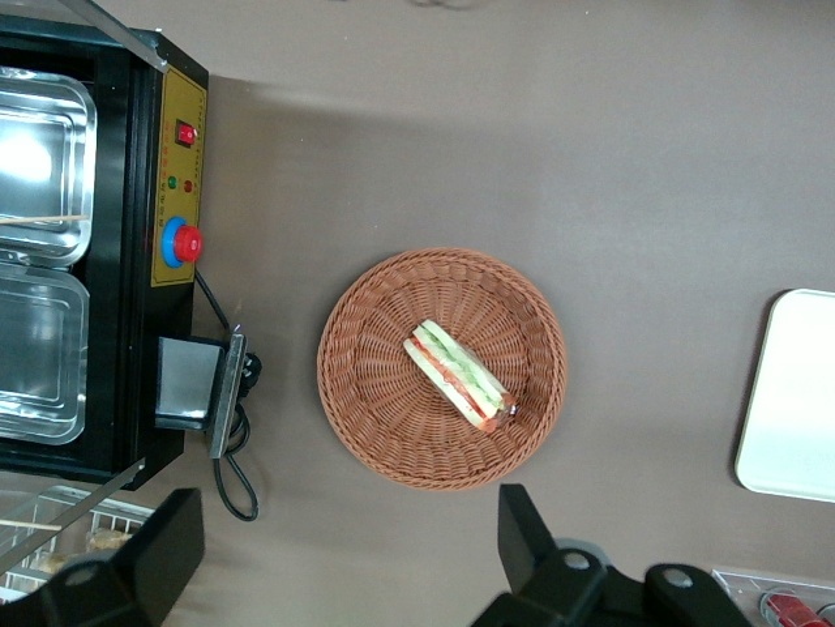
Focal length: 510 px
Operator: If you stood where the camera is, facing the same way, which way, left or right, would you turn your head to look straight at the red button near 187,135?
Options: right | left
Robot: left
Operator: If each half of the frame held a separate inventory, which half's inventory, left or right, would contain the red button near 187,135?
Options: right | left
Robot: left
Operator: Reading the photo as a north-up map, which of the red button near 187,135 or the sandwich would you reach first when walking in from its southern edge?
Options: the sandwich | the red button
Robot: the sandwich
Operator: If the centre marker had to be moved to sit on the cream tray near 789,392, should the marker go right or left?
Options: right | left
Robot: right
